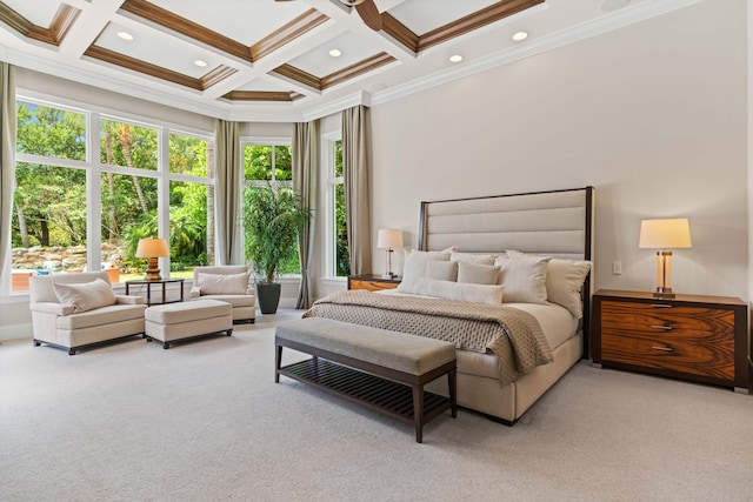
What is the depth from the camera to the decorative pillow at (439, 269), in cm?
400.8
